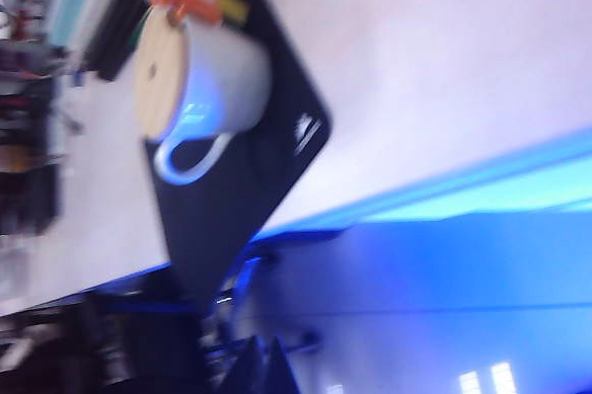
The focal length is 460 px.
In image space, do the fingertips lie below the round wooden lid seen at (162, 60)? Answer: yes
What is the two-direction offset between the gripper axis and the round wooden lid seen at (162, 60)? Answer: 101 mm left, then 29 mm down
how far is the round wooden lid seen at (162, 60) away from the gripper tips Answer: 281 mm
